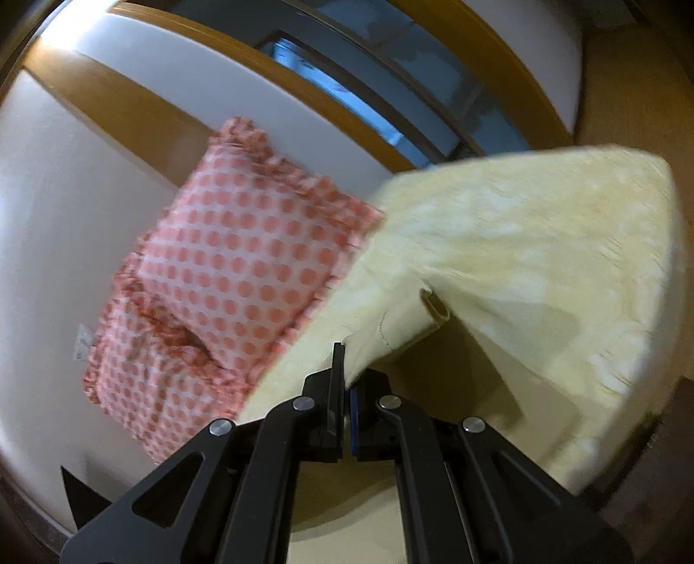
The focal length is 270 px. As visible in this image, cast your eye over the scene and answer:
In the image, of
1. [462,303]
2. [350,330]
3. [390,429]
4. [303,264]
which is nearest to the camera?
[390,429]

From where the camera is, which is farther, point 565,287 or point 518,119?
point 518,119

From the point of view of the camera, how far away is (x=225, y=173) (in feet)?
1.47

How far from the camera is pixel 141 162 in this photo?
1.610ft

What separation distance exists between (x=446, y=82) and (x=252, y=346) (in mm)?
1354

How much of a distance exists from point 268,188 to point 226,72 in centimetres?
42.5

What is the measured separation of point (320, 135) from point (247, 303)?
0.45 metres

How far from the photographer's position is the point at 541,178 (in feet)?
0.56

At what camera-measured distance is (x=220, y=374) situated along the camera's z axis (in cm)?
55.4

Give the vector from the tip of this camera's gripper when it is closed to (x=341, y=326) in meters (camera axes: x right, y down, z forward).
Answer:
(-0.007, 0.016, 0.199)

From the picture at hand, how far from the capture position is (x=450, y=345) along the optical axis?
0.17 meters

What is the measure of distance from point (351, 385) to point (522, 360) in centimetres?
9.6

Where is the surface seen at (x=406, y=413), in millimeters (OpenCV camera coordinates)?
(18, 39, 73)

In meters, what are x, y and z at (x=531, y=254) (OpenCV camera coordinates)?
(0.124, -0.020, 0.147)

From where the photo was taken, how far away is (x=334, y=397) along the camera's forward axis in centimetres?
8.7

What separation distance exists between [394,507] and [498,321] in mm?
132

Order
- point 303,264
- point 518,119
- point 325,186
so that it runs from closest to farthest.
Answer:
point 303,264 → point 325,186 → point 518,119

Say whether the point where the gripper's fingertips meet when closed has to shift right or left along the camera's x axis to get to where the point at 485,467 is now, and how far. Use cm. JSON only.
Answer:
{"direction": "right", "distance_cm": 3.4}

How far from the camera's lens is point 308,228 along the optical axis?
450mm

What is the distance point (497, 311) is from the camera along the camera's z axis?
0.15 meters

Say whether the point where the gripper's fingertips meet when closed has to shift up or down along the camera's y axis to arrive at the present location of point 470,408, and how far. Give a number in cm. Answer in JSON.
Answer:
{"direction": "down", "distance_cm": 3.4}

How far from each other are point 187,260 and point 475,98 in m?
1.43

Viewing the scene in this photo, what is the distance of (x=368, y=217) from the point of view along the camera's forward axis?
0.46 meters

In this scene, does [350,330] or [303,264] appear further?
[303,264]

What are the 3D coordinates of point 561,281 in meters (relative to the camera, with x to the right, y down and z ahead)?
(0.125, -0.001, 0.118)

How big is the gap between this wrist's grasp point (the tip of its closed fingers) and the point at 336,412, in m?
0.05

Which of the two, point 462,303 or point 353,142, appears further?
point 353,142
